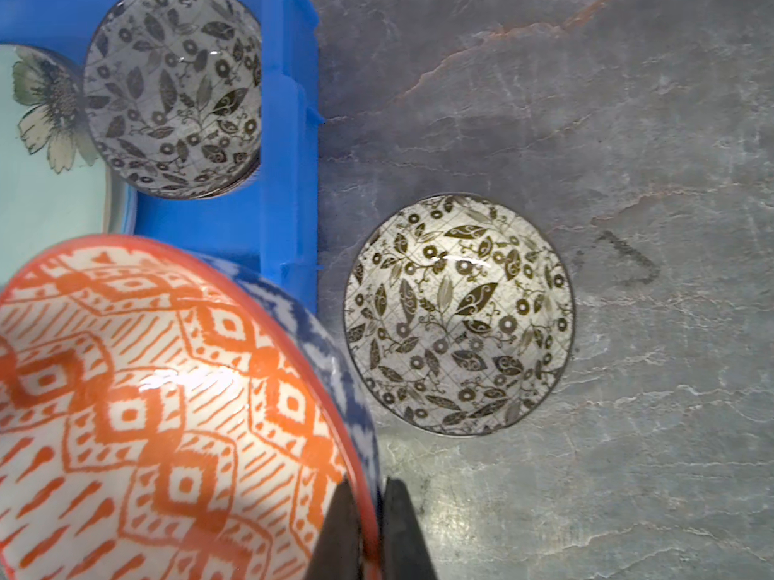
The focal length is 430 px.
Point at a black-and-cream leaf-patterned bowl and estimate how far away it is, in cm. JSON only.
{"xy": [458, 311], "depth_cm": 26.7}
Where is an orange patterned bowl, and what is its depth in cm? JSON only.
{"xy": [164, 452], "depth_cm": 14.3}
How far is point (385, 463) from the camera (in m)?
0.305
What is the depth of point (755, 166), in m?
0.253
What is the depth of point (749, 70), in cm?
25.3
